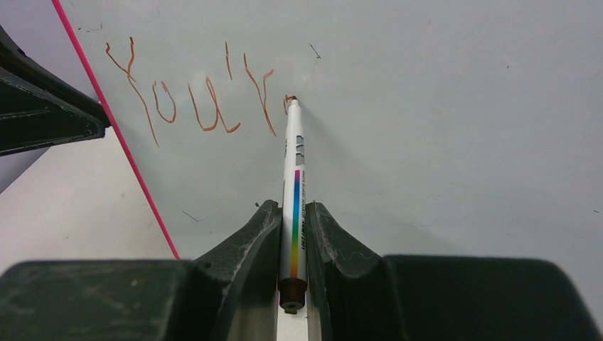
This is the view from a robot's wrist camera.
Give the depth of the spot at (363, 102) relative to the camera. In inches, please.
7.7
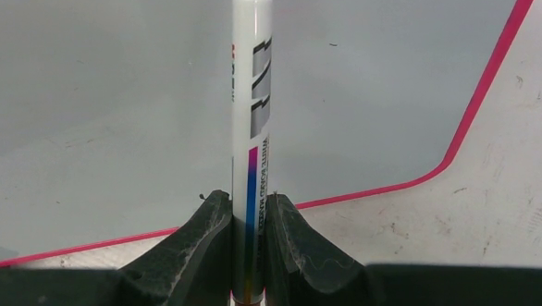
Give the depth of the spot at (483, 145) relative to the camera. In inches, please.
10.5
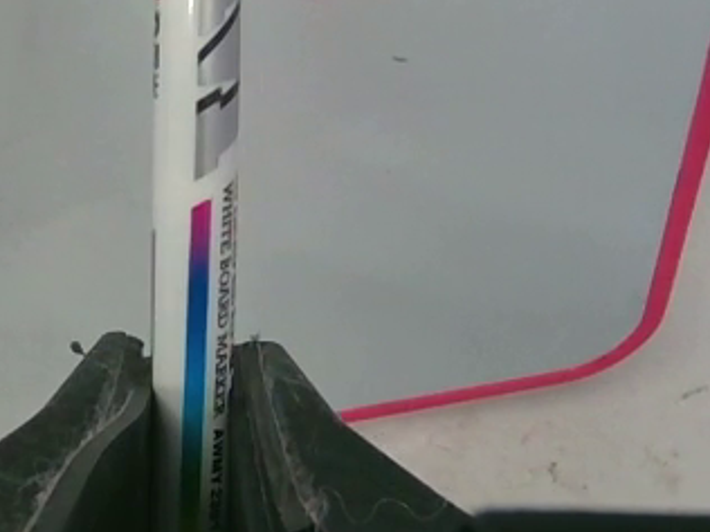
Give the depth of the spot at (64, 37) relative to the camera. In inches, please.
6.6
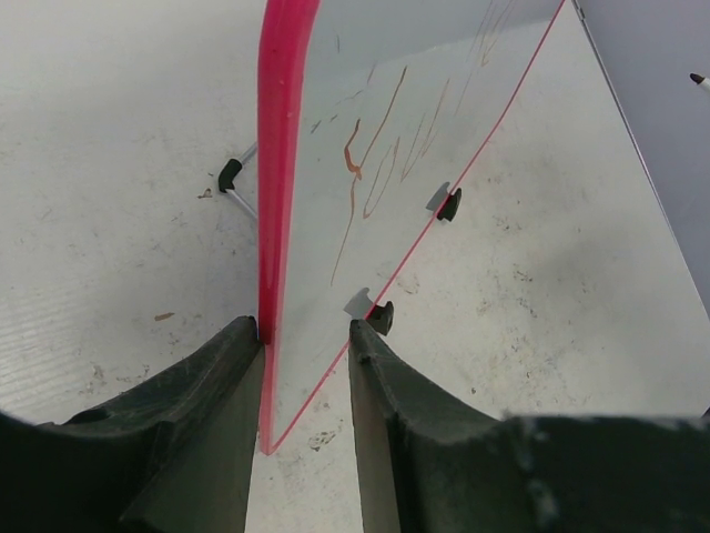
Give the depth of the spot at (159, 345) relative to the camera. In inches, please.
11.5
